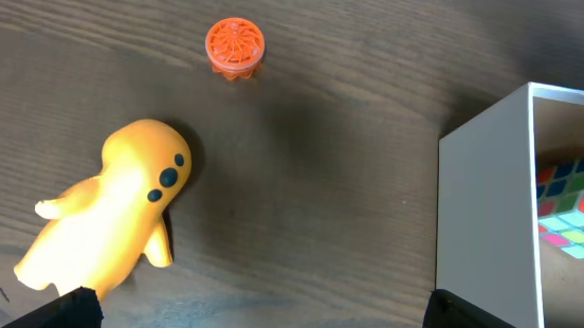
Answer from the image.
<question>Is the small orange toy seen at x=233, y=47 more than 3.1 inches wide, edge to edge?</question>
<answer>no</answer>
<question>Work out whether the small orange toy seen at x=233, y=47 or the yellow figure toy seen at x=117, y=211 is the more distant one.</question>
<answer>the small orange toy</answer>
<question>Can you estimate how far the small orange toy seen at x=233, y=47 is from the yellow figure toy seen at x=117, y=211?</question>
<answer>approximately 170 millimetres</answer>
